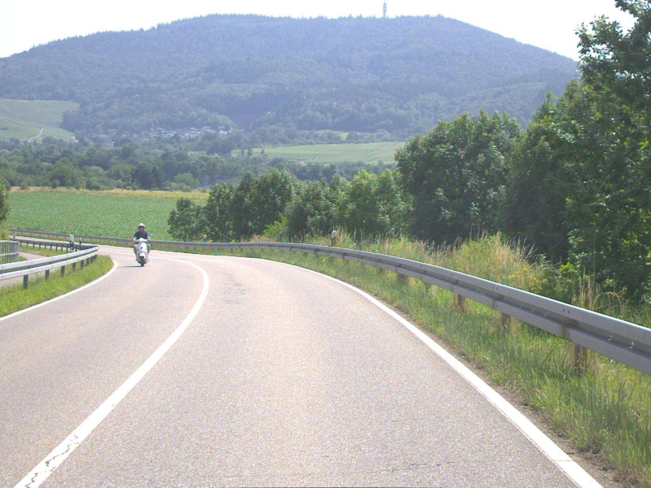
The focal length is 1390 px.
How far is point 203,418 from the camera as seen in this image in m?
10.6

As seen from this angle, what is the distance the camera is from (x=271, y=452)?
887cm

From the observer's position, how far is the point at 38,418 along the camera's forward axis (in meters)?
10.6

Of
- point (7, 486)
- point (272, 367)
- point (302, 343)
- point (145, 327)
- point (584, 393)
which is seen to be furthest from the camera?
point (145, 327)

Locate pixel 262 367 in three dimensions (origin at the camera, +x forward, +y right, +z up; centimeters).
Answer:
(1432, -64, -126)

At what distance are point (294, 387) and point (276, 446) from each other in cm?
332

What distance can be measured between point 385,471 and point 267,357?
7053 mm

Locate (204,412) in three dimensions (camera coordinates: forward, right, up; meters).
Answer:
(10.81, -0.94, -1.30)

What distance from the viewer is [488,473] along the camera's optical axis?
8.14 m

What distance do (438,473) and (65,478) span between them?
2.17 meters

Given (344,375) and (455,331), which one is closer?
(344,375)

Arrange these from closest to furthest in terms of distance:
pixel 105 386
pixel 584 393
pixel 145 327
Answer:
pixel 584 393, pixel 105 386, pixel 145 327

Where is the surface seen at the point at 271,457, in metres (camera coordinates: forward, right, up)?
(8.85, -0.34, -1.35)

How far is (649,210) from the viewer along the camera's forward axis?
20321 millimetres

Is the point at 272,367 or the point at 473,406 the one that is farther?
the point at 272,367

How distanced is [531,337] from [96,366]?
15.7 feet

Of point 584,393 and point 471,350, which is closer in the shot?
point 584,393

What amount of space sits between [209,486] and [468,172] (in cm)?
4028

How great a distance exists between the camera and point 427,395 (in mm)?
11752

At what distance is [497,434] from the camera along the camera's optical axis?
9.62 metres

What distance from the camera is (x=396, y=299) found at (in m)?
25.5

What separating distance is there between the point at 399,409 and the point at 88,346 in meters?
6.98

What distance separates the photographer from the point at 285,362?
577 inches
